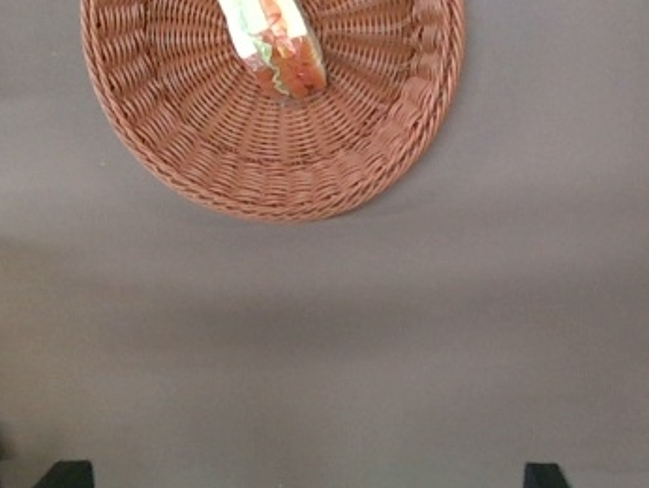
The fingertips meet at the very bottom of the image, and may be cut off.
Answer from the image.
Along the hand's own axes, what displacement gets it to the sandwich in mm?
left 60 millimeters; up 159 millimeters; forward 368 millimeters
